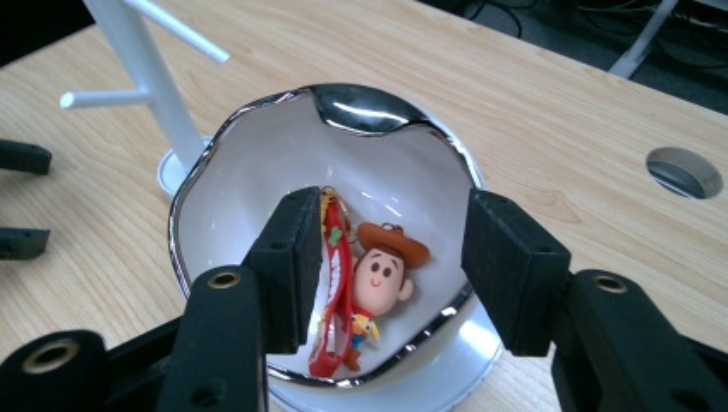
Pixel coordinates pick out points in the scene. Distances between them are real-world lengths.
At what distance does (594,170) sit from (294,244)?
0.274 m

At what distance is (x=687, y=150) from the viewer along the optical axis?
0.286m

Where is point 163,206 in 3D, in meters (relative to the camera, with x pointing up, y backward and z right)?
(-0.001, -0.265, -0.142)

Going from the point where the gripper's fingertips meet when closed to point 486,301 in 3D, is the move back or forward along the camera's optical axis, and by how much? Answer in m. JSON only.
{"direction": "back", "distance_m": 0.021}

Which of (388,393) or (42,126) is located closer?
(388,393)

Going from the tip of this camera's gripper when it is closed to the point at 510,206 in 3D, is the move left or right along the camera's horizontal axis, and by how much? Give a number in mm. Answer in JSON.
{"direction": "right", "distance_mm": 28}

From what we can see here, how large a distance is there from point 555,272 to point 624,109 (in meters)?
0.316

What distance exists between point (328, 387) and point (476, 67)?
31.2cm

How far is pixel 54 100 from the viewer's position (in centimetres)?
33.4

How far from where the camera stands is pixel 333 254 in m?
0.189

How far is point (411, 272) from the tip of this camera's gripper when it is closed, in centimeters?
8.7

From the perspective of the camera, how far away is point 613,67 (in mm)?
1324

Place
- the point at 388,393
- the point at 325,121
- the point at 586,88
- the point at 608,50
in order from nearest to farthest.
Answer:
the point at 325,121 < the point at 388,393 < the point at 586,88 < the point at 608,50

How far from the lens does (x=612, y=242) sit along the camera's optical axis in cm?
24.2

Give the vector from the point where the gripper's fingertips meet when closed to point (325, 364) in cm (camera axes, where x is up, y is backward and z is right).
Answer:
(-5.4, -2.9, -2.3)

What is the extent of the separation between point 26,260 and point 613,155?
0.416m

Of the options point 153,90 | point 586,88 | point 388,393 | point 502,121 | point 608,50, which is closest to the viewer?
point 388,393

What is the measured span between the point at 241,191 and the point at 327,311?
7.8 cm

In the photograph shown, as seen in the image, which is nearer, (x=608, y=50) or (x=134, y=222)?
(x=134, y=222)

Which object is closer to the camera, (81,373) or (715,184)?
(81,373)

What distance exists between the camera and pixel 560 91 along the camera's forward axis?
32.7cm

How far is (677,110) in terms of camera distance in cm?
31.1

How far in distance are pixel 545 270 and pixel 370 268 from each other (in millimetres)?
114

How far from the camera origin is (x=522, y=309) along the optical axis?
0.077 m

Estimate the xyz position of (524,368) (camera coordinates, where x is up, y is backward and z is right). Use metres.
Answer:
(-0.088, -0.200, 0.087)

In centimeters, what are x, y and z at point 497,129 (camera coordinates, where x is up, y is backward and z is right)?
(6.2, -30.2, 10.8)

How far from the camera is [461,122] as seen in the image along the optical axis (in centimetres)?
30.7
